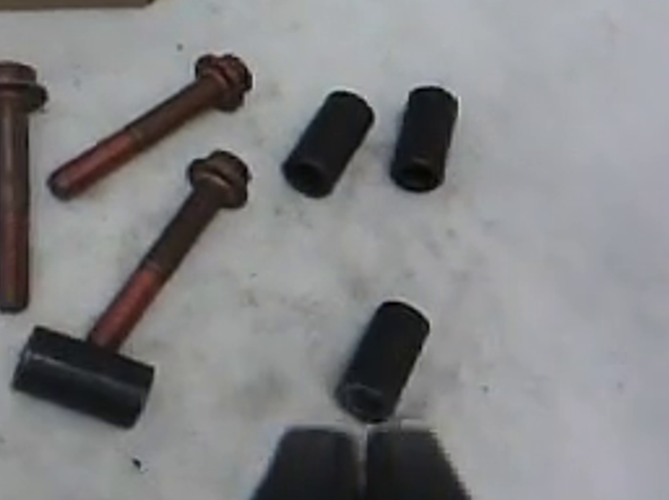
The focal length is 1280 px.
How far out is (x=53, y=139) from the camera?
1.250 ft

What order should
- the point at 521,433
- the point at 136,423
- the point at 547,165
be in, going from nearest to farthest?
1. the point at 136,423
2. the point at 521,433
3. the point at 547,165

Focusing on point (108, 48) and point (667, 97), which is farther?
point (667, 97)

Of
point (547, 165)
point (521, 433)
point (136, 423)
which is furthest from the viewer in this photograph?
point (547, 165)

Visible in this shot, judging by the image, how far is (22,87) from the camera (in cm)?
36.7

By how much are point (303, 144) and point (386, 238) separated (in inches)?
1.63

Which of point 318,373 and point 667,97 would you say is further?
point 667,97

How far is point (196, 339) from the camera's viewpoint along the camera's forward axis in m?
0.370

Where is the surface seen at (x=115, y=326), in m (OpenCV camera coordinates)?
(-0.060, 0.021, 0.353)

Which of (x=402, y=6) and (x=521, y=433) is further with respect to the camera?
(x=402, y=6)

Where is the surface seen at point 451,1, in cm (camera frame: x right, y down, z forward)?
(4.4, -9.3, 47.5)

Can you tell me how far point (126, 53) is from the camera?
0.406 metres

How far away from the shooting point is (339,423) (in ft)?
1.233

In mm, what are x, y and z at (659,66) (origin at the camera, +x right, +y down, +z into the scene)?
(129, -73, 505)

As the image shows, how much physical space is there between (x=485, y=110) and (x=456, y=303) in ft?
0.266

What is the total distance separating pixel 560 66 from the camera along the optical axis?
1.586ft

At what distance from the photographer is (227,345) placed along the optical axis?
1.225ft

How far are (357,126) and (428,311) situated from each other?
6.3 cm

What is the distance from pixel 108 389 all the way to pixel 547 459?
0.142m

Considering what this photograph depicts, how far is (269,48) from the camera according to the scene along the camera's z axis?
16.94 inches

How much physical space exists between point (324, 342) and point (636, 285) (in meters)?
0.125

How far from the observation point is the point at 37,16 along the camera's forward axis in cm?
39.8

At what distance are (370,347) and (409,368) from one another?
1.3 cm
